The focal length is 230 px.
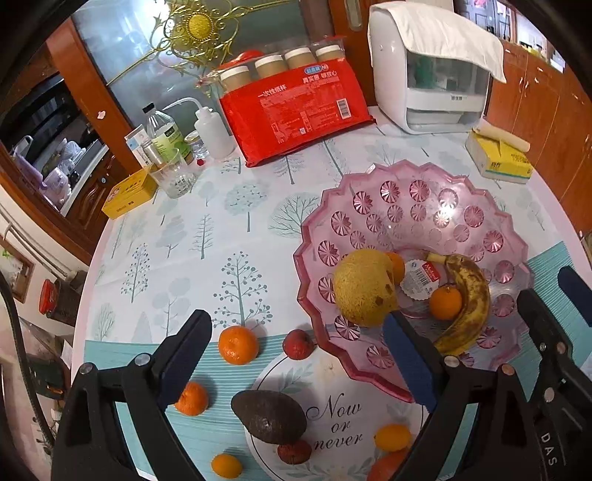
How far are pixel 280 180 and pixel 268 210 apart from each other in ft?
0.235

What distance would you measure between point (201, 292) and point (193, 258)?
0.215 ft

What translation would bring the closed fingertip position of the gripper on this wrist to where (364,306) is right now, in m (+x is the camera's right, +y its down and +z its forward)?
(0.056, 0.010, 0.042)

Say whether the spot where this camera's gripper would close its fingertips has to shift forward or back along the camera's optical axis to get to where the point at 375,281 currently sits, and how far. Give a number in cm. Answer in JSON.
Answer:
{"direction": "forward", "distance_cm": 4.5}

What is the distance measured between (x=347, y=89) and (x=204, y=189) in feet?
1.170

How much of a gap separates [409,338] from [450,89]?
48.5 centimetres

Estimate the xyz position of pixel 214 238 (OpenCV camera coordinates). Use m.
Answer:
(-0.131, -0.021, 0.354)

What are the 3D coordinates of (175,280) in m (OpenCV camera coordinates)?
(-0.190, 0.047, 0.327)

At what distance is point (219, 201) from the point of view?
399mm

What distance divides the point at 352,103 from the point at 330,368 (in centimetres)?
45.9

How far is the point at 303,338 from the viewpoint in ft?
0.728

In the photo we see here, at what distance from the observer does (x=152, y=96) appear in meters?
0.415

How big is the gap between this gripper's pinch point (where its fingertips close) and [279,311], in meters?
0.144

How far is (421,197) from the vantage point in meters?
0.265

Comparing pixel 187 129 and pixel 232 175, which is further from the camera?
pixel 187 129

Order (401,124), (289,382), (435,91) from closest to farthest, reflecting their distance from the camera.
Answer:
(289,382)
(435,91)
(401,124)

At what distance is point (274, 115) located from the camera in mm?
356

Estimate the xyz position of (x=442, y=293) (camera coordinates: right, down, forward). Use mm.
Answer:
(156, 45, 201)

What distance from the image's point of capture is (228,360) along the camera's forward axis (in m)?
0.222

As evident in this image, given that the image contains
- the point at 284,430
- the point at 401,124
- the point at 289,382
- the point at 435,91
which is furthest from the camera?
the point at 401,124

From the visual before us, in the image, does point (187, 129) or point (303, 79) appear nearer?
point (303, 79)

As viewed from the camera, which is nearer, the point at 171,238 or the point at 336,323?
the point at 336,323

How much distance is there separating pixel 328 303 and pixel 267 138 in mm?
318

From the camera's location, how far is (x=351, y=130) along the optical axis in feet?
1.431

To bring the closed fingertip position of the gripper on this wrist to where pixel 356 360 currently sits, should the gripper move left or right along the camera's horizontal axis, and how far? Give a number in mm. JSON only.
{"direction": "right", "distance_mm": 51}

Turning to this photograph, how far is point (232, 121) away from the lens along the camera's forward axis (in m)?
0.354

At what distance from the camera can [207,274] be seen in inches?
12.57
